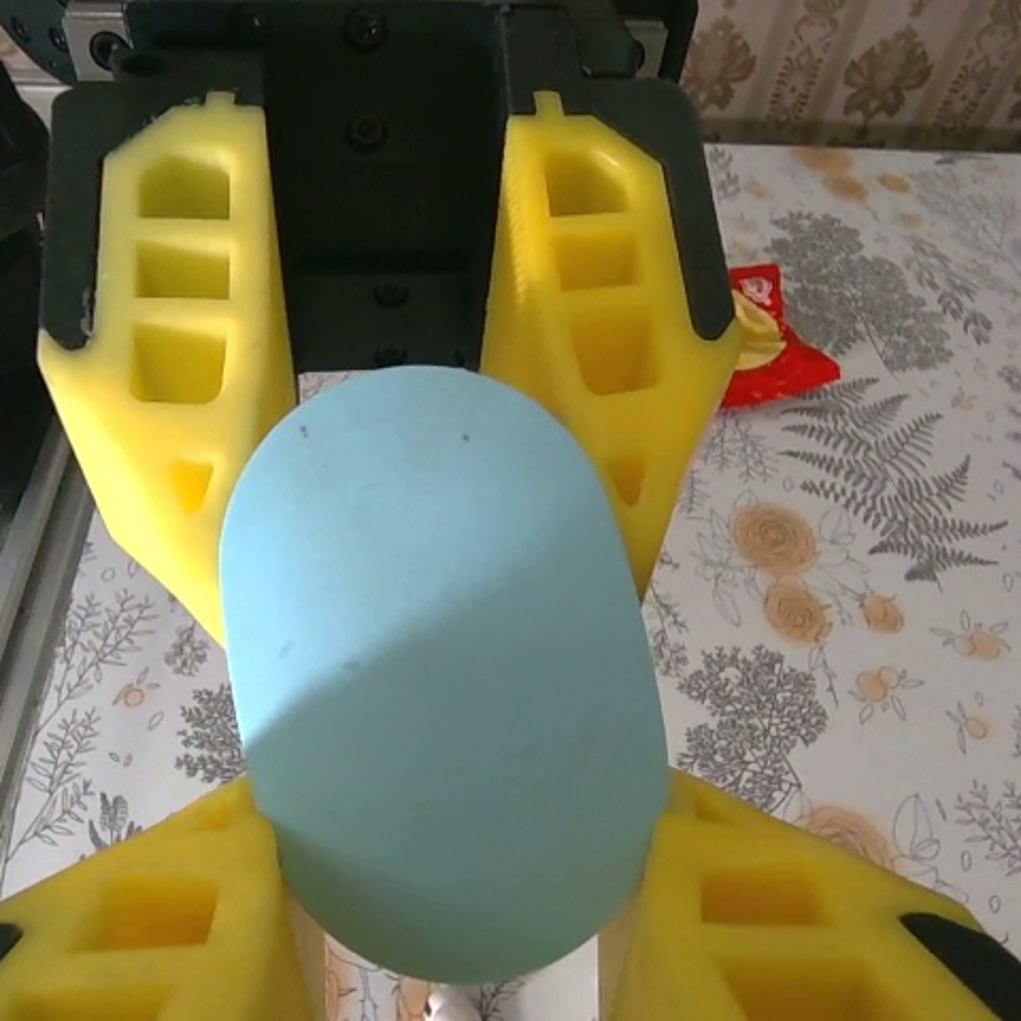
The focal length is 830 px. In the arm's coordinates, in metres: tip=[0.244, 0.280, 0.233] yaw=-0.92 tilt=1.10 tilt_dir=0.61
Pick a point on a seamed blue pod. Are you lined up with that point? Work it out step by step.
Seamed blue pod: at (441, 681)
Where the gripper would land if lowered straight down: (457, 826)
Offset right in the picture ≈ -0.003 m
Offset up in the picture ≈ 0.005 m
Picture right, in the arm's axes = (cos(yaw), sin(yaw)) = (cos(-0.92), sin(-0.92)) = (0.606, -0.796)
Picture up, in the arm's axes = (-sin(yaw), cos(yaw)) = (0.796, 0.606)
Move = offset right · picture right + offset up · picture up = -0.003 · (0.606, -0.796) + 0.005 · (0.796, 0.606) = (0.002, 0.005) m
Target = tip + move = (0.244, 0.280) + (0.002, 0.005) = (0.246, 0.285) m
Distance to move = √(0.002² + 0.005²) = 0.005 m
Lined up (within 0.02 m)? 0.005 < 0.02, so yes
